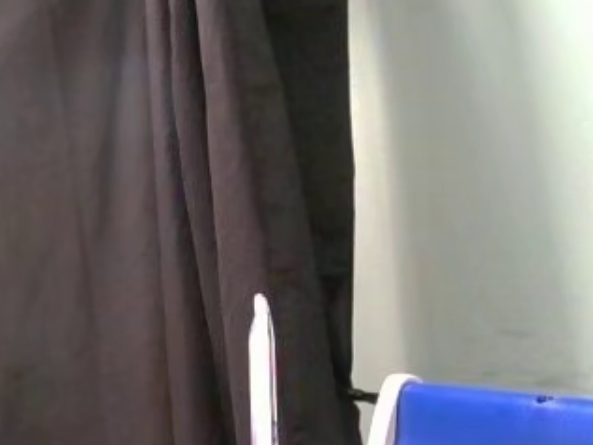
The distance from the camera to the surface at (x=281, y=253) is 89.9 centimetres.
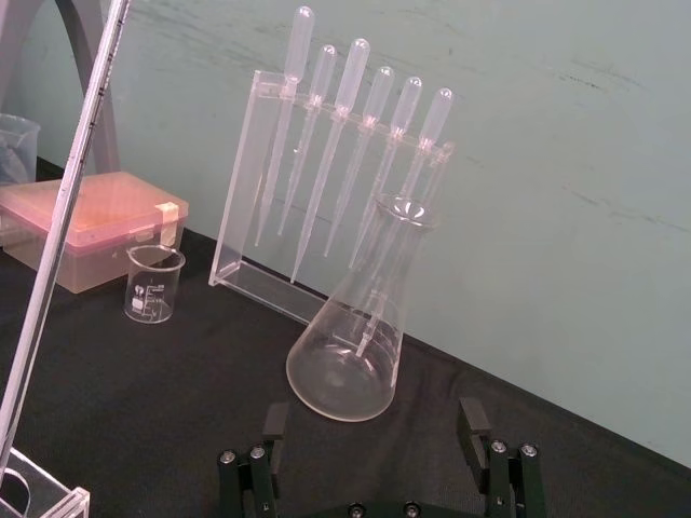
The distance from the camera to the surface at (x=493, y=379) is 40.5 centimetres.
